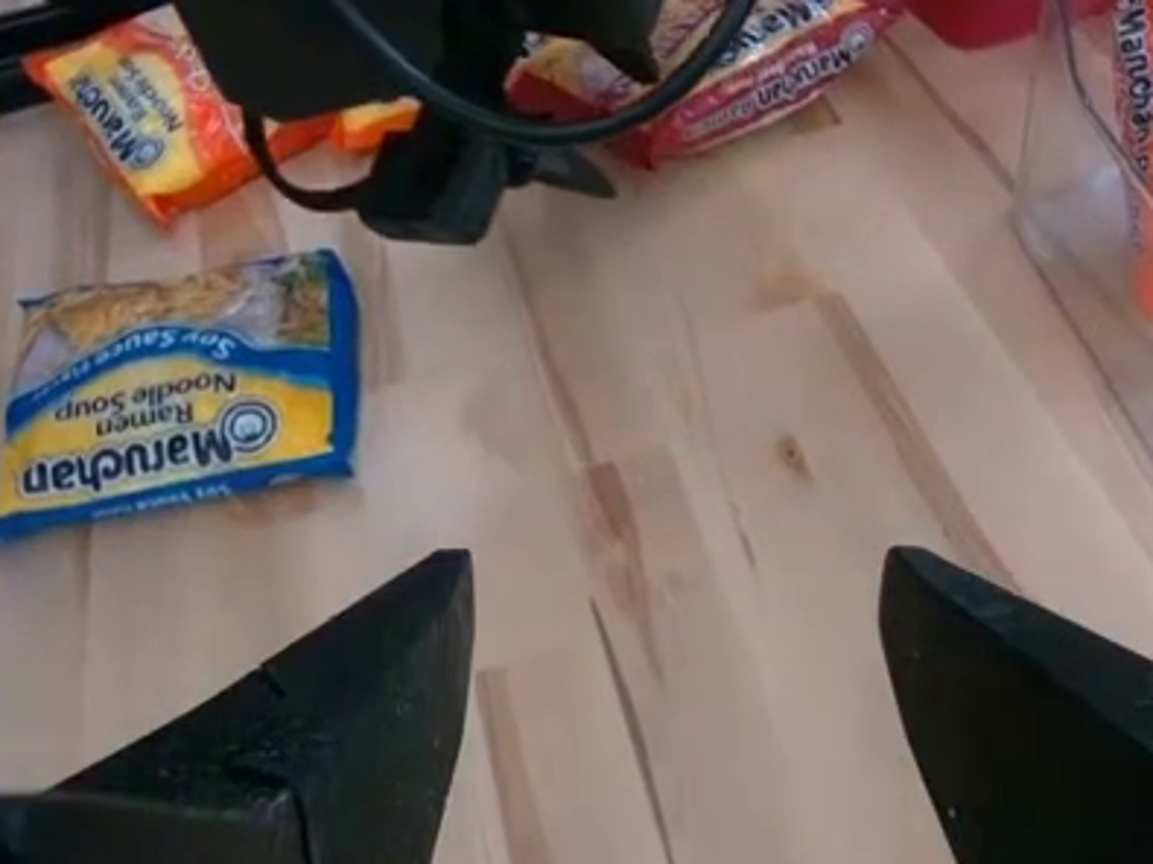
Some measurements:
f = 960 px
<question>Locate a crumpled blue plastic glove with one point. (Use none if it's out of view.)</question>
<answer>none</answer>
